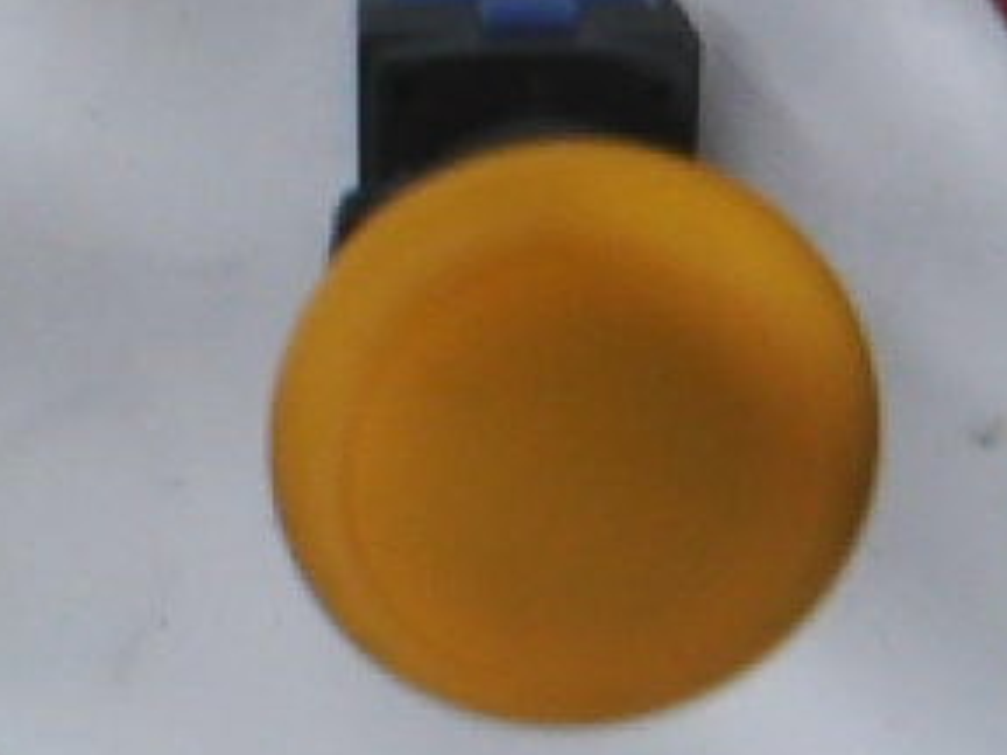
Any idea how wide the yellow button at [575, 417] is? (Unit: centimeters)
3.8 cm, roughly.
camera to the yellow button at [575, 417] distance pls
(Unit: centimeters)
10.4 cm.
